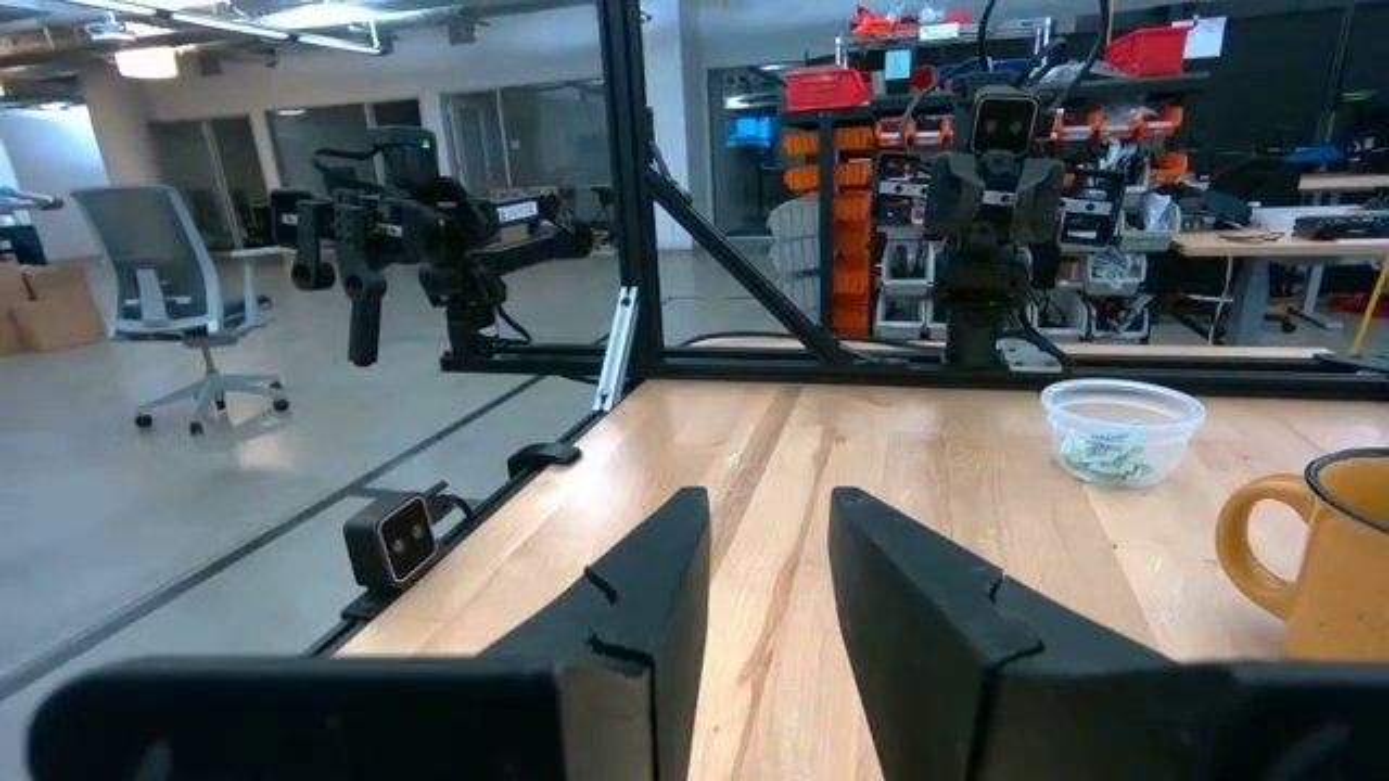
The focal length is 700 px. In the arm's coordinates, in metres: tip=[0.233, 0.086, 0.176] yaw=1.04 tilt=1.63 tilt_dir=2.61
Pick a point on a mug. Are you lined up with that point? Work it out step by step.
Mug: pixel (1333, 604)
Going straight down, the gripper lands: below the image
Gap right in the image ≈ 0.245 m
Gap up in the image ≈ 0.154 m
Image right, in the arm's axes = (cos(yaw), sin(yaw)) = (cos(1.04), sin(1.04)) = (0.506, 0.862)
Image up, in the arm's axes = (-sin(yaw), cos(yaw)) = (-0.862, 0.506)
Move = gap right × image right + gap up × image up = 0.245 × (0.506, 0.862) + 0.154 × (-0.862, 0.506) = (-0.009, 0.289) m
Target = tip + move = (0.233, 0.086) + (-0.009, 0.289) = (0.224, 0.375) m
Distance to move = √((-0.009)² + 0.289²) = 0.289 m
Lined up (within 0.02 m)? 0.289 ≥ 0.02, so no
